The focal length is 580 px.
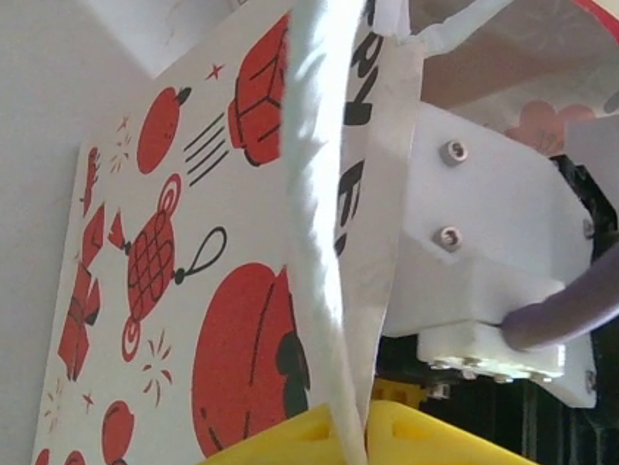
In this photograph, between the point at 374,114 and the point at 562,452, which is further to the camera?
the point at 562,452

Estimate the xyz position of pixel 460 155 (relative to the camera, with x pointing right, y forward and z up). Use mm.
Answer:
(32, 121, 16)

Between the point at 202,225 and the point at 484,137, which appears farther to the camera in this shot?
the point at 202,225

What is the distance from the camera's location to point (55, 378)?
0.875ft

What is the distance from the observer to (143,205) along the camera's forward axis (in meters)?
0.22

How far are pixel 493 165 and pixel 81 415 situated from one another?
7.20 inches

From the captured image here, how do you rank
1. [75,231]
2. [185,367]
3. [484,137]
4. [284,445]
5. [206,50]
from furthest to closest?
[75,231]
[206,50]
[185,367]
[484,137]
[284,445]

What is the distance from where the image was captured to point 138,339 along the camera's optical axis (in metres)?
0.19

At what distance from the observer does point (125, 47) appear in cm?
35.5

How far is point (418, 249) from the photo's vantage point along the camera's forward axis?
11.0cm

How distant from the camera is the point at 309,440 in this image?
0.262 feet

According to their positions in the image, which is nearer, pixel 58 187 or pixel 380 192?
pixel 380 192

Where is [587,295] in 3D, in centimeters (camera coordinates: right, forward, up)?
(4.0, 8.0, -0.9)

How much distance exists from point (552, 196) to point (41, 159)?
270 millimetres

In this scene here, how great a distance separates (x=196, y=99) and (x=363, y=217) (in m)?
0.12

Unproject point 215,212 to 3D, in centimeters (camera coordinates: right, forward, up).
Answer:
(-2.7, 16.7, 0.6)

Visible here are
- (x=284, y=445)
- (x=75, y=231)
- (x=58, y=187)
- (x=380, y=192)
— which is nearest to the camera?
(x=284, y=445)

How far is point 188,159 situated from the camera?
193 millimetres

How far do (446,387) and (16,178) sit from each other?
0.25 metres

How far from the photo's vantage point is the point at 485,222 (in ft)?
0.39

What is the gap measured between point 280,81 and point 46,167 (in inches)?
8.09

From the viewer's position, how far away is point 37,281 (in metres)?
0.30

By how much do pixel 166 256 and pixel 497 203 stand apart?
10.9cm
